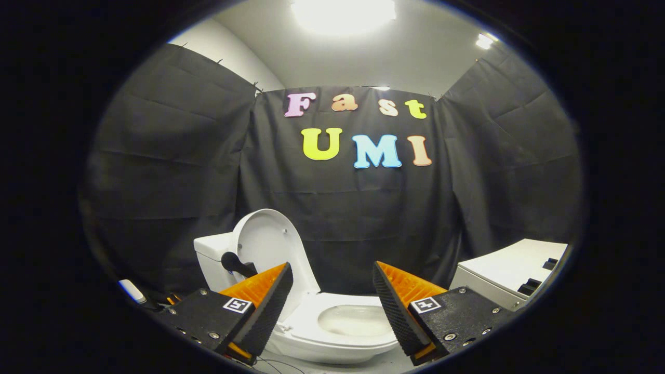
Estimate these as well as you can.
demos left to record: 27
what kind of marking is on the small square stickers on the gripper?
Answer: a black and white tag pattern
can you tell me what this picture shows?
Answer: a fisheye view of a two-fingered gripper in front of a white toilet, with black curtains behind it and colourful letters spelling "fast umi".
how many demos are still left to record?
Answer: 27 demos
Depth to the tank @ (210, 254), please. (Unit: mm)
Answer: ~283 mm
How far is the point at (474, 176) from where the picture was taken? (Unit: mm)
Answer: ~893 mm
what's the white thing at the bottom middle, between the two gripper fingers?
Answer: a toilet
